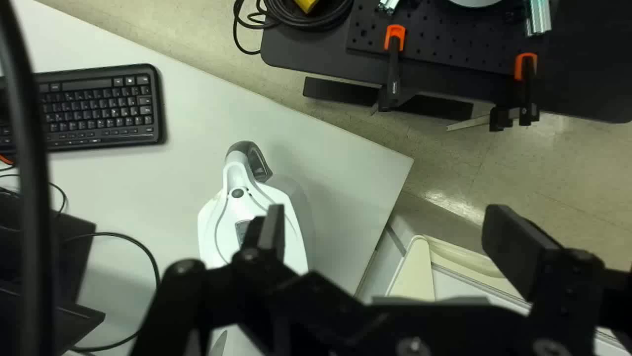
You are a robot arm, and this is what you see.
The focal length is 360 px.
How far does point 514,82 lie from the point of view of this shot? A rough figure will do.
The camera is 23 inches from point 514,82.
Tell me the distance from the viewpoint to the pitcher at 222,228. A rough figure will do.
It's roughly 18 inches from the lens.
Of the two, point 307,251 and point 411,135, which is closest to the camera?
Point 307,251 is in front.
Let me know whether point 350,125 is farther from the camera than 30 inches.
Yes
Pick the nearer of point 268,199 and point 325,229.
Point 268,199 is nearer the lens.
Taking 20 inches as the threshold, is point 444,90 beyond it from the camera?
Yes
